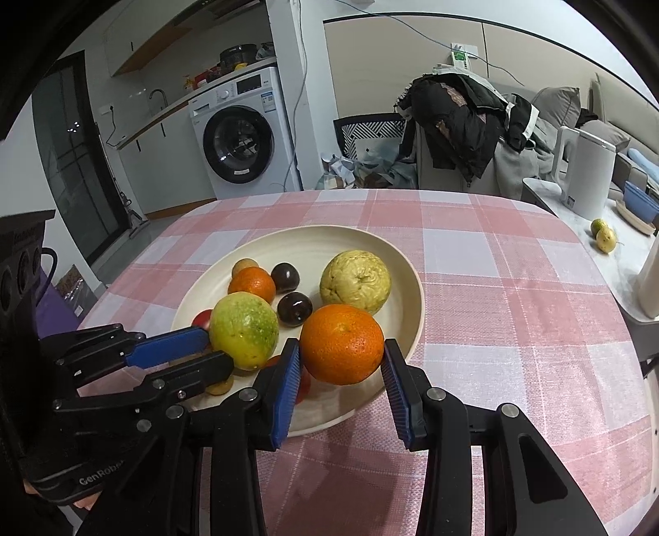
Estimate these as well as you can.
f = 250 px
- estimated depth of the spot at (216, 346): 140 mm
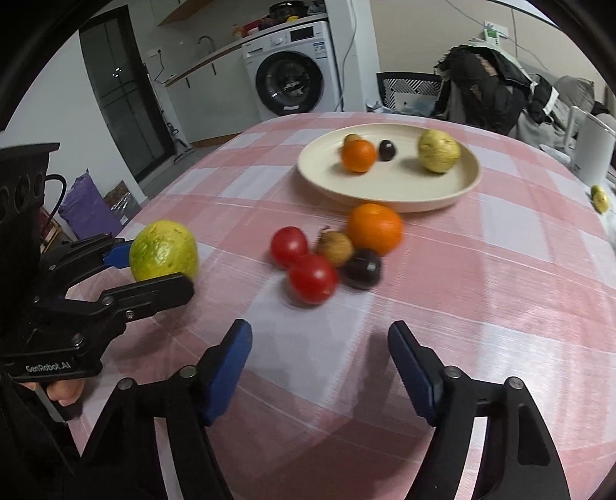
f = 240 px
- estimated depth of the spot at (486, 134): 296 mm
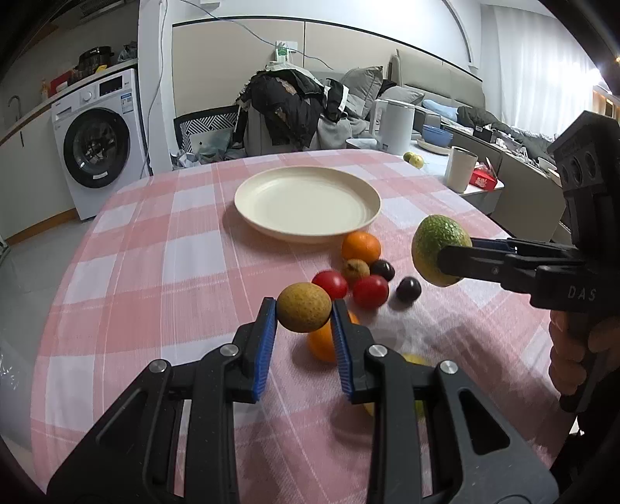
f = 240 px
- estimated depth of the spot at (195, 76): 1743 mm
